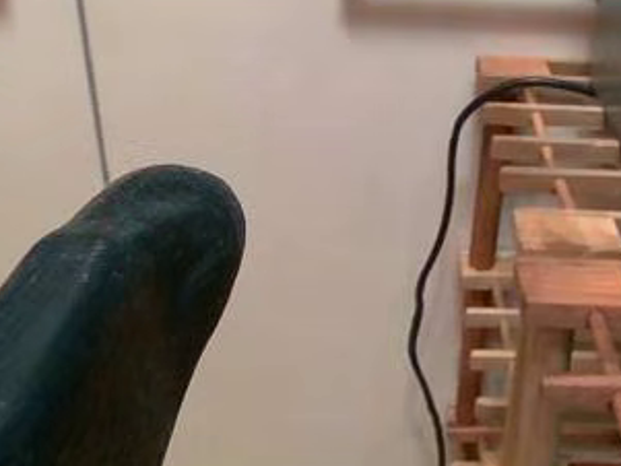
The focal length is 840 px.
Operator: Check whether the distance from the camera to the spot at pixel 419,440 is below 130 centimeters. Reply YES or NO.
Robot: YES
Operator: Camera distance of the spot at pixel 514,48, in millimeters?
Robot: Roughly 599 millimeters.
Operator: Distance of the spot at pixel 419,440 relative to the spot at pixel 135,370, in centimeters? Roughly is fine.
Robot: I get 79 centimeters.
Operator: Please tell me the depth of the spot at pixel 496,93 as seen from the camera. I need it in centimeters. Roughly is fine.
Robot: Maybe 57 centimeters.
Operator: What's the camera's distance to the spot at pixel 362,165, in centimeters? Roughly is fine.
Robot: It's 67 centimeters away.
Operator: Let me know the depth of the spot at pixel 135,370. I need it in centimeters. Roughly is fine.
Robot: Estimated at 8 centimeters.
